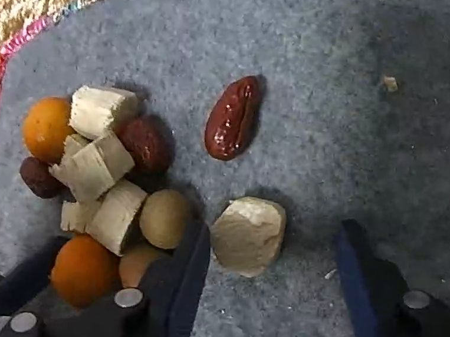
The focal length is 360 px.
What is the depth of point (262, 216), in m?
0.12
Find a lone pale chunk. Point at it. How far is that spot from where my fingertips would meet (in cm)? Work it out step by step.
Where the fingertips would meet: at (273, 240), depth ≈ 12.9 cm
Lone pale chunk: at (249, 235), depth ≈ 11.7 cm
Forward = object depth - fingertip depth = 11.7 - 12.9 = -1.2 cm
Right of the fingertips ≈ -0.8 cm
Down from the fingertips ≈ -0.5 cm
Straight-line distance = sqrt(forward^2 + right^2 + down^2) = sqrt((-1.2)^2 + (-0.8)^2 + (-0.5)^2) = 1.5 cm
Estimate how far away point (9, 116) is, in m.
0.20
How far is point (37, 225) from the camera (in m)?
0.17
